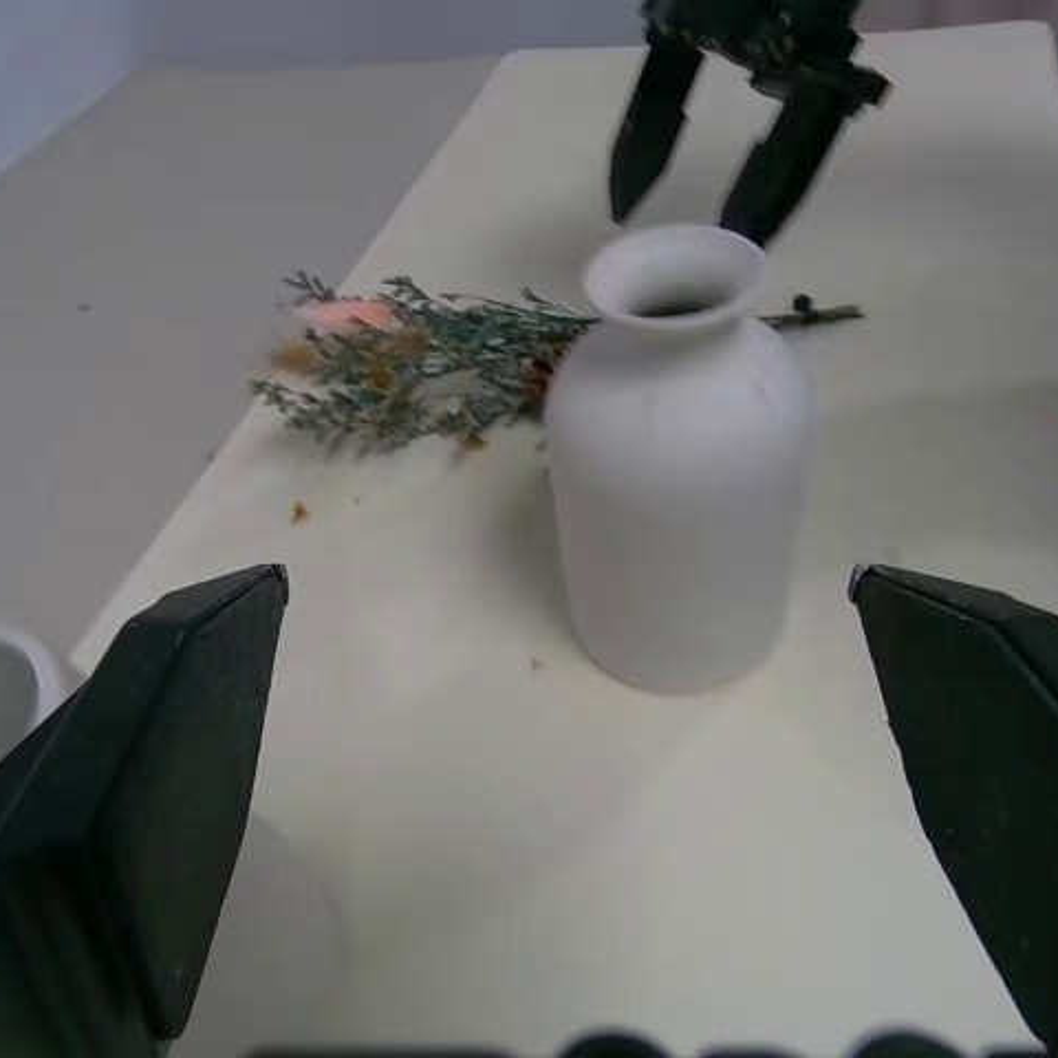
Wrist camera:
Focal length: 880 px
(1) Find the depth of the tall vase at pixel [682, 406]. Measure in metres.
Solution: approx. 0.215 m
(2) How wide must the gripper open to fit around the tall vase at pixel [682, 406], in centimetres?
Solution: approx. 7.1 cm
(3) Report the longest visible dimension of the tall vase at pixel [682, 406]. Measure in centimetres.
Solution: approx. 14.0 cm
